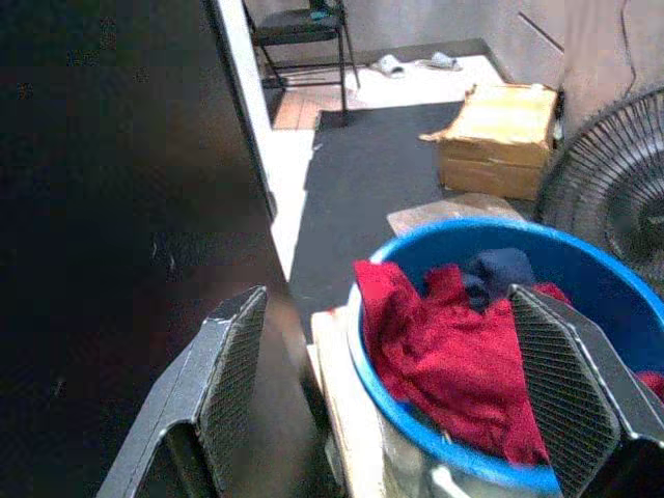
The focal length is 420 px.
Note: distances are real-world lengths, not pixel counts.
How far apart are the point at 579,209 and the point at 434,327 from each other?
0.255m

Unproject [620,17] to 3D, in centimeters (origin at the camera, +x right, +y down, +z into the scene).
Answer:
(68.6, -55.9, 102.4)

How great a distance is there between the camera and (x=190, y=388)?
0.240ft

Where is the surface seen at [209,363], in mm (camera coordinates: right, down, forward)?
(-24, 21, 78)

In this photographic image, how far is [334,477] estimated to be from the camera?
0.713 metres

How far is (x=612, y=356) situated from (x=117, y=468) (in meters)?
0.088

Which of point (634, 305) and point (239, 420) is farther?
point (634, 305)

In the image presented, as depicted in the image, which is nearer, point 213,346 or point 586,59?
point 213,346

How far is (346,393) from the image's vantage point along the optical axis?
0.692 metres

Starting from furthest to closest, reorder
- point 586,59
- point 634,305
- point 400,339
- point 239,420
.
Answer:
point 586,59 → point 400,339 → point 634,305 → point 239,420

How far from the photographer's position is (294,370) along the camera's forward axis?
0.558 meters

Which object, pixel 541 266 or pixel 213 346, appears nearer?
pixel 213 346

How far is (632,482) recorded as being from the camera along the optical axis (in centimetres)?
6.8

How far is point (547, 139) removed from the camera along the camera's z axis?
3.976 feet

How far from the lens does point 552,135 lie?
1291mm

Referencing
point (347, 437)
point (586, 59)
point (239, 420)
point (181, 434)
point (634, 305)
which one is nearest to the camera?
point (181, 434)

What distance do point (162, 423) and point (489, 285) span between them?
0.471m

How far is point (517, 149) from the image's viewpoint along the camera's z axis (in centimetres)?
120.1

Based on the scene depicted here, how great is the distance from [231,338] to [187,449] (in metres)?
0.022

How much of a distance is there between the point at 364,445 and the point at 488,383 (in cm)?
27.9

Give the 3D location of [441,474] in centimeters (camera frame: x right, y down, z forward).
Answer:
(7.6, 16.6, 30.8)

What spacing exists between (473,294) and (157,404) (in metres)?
0.476

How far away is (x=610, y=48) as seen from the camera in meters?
1.076
